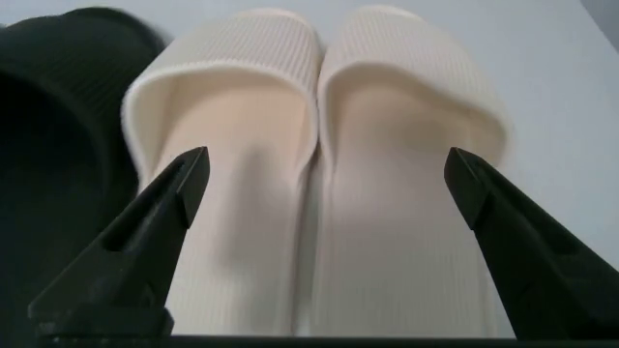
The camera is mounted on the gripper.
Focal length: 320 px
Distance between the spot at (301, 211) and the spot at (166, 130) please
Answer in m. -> ~0.105 m
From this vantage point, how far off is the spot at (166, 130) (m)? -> ~0.211 m
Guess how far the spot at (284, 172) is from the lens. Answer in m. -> ~0.204 m
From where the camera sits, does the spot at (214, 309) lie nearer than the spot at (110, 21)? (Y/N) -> Y
